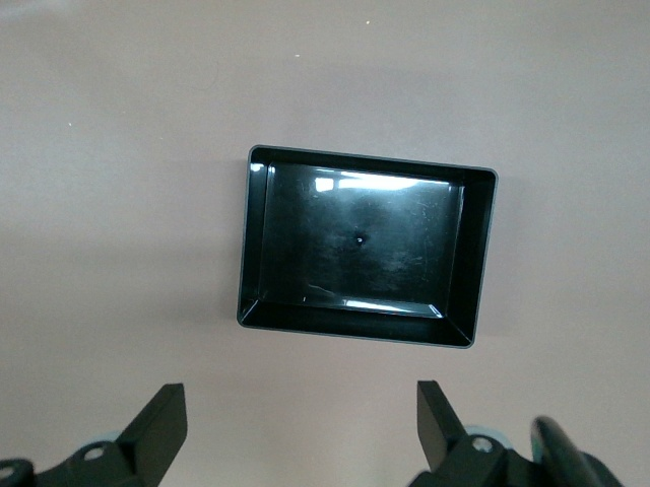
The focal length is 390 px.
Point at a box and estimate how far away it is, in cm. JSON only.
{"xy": [254, 244], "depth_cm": 58.1}
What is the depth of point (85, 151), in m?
0.603
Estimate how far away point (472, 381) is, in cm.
63.7
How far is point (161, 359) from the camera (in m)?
0.641
